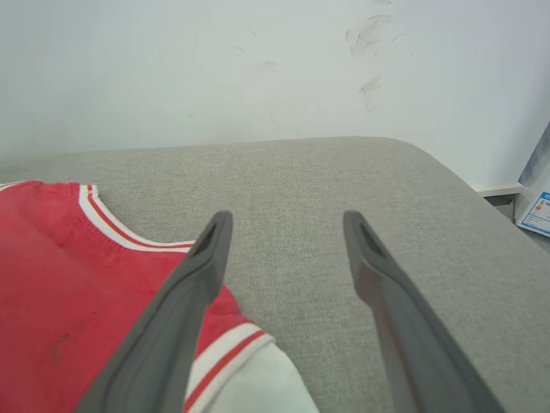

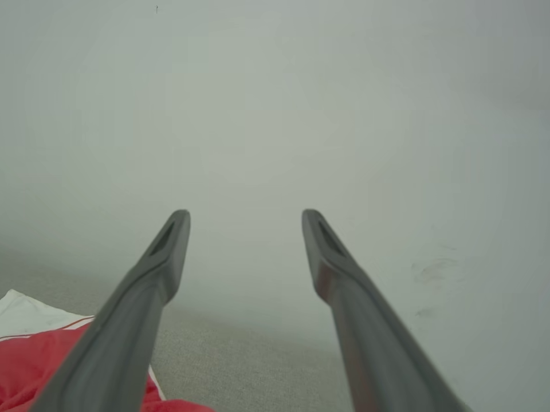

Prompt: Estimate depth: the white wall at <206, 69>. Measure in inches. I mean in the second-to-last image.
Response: 20.1 inches.

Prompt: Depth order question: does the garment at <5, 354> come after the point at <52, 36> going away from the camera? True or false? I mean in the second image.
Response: False.

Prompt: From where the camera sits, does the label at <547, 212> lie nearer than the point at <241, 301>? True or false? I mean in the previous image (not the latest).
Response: False.

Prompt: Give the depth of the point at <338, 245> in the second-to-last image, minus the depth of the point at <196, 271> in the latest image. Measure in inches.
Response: -15.4 inches.

